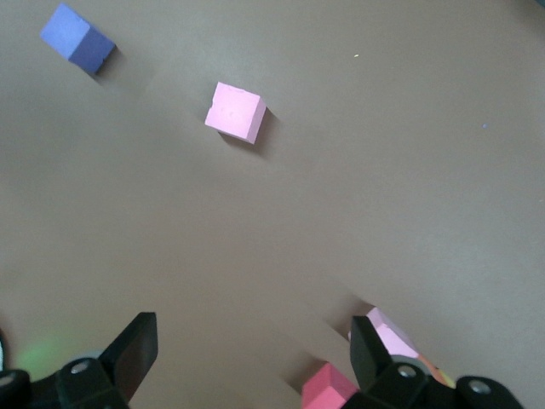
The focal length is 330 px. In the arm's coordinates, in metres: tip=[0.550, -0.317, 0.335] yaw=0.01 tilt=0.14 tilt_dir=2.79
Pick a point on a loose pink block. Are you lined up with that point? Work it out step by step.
Loose pink block: pixel (236, 112)
Where the gripper would land: (297, 239)
Error right in the image ≈ -0.075 m
Error up in the image ≈ 0.179 m
Image right, in the arm's axes = (cos(yaw), sin(yaw)) = (cos(0.01), sin(0.01)) = (1.000, 0.010)
Image up, in the arm's axes = (-sin(yaw), cos(yaw)) = (-0.010, 1.000)
Move = error right × image right + error up × image up = -0.075 × (1.000, 0.010) + 0.179 × (-0.010, 1.000) = (-0.077, 0.178) m
Goal = tip + move = (0.550, -0.317) + (-0.077, 0.178) = (0.473, -0.139) m
Length of the move = √((-0.077)² + 0.178²) = 0.194 m
Lined up (within 0.02 m)? 0.194 ≥ 0.02, so no
